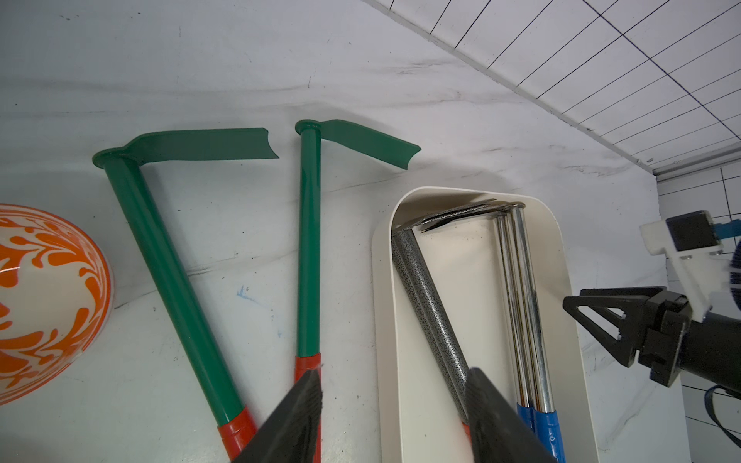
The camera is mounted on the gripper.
Which way to the green shaft at (122, 169) from the tool tip, left or right? Reply in plain English.
=> Looks like left.
How far is the green shaft at (122, 169) displaced vertically from the end effector's aim, in the end effector frame? Reply in plain English.
=> 4 centimetres up in the wrist view.
